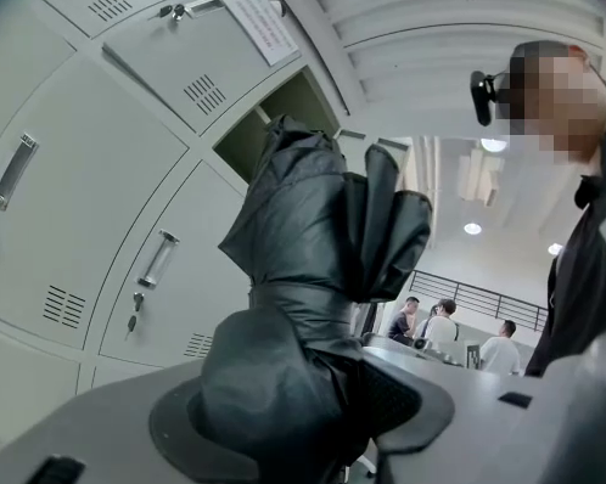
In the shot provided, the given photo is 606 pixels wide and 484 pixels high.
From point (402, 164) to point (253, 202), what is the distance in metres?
0.57

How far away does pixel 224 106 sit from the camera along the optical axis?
321mm

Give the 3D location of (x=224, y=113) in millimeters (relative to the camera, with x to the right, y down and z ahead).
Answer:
(-157, -265, 325)

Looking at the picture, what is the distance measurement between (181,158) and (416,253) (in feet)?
1.23

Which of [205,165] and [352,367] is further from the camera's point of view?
[205,165]

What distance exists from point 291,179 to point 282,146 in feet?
0.09

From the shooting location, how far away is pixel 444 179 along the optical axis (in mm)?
3864

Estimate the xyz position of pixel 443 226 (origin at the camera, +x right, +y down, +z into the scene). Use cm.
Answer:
(455.6, -60.6, 513.8)

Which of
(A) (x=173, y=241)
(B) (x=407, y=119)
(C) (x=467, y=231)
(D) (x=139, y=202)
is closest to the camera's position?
(D) (x=139, y=202)

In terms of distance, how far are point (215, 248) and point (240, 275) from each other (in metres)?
0.09

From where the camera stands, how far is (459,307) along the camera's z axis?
4492 mm

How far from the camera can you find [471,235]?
4.64m

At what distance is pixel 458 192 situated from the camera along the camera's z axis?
3959mm

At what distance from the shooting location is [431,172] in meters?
3.70

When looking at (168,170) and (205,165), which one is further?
(205,165)

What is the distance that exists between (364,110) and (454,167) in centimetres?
370.8

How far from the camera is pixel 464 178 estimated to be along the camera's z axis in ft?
11.60

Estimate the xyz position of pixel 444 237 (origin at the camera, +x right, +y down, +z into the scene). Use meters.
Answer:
(4.773, -0.259, 5.306)

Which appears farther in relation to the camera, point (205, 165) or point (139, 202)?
point (205, 165)

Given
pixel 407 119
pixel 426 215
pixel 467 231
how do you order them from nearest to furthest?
pixel 426 215
pixel 407 119
pixel 467 231

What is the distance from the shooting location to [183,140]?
0.915 ft

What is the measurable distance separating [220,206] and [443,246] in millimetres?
7056

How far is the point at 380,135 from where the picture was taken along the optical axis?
1.35 metres
